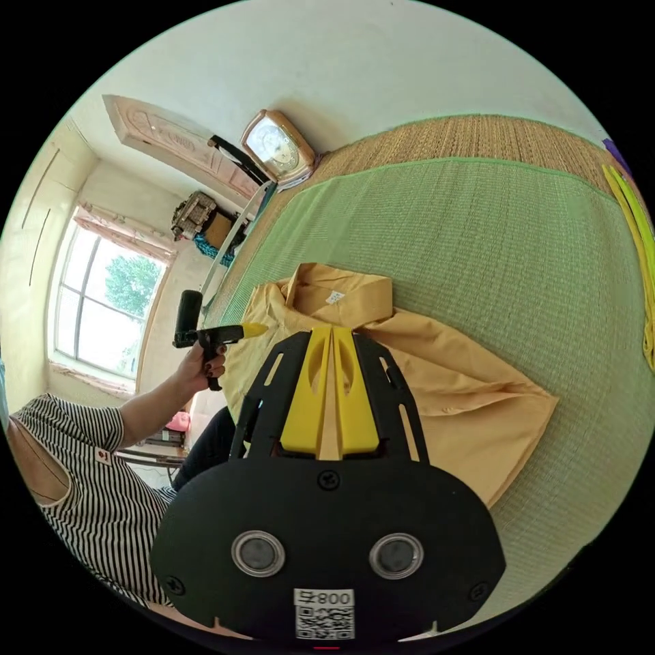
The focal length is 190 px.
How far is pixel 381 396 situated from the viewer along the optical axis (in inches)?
2.94

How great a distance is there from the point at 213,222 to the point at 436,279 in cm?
220.8

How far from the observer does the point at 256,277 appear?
572 mm

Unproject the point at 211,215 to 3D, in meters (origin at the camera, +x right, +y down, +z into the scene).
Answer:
(-1.247, -1.211, 1.540)

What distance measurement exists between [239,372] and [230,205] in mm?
1862

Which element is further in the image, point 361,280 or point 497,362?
point 361,280

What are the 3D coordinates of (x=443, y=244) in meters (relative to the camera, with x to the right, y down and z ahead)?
(0.149, -0.116, 0.214)

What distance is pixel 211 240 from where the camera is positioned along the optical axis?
5.381 feet

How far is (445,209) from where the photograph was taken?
0.220m

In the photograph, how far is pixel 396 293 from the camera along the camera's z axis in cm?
24.2

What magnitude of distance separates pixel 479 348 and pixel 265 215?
37.43 inches

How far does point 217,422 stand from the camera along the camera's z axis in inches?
15.72

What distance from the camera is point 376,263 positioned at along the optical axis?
0.279 m

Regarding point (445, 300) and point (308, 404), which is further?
point (445, 300)

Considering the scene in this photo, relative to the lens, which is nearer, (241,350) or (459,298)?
(459,298)

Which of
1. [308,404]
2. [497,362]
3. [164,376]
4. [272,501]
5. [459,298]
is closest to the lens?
[272,501]

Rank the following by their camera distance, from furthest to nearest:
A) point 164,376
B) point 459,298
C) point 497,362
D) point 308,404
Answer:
1. point 164,376
2. point 459,298
3. point 497,362
4. point 308,404

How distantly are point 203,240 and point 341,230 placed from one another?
1.958 metres

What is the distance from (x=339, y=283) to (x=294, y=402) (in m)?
0.264

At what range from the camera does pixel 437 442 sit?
0.507 ft

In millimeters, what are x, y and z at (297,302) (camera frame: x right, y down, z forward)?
(-65, -58, 367)

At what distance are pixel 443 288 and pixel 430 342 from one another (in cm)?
7.1

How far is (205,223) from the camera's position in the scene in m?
1.532
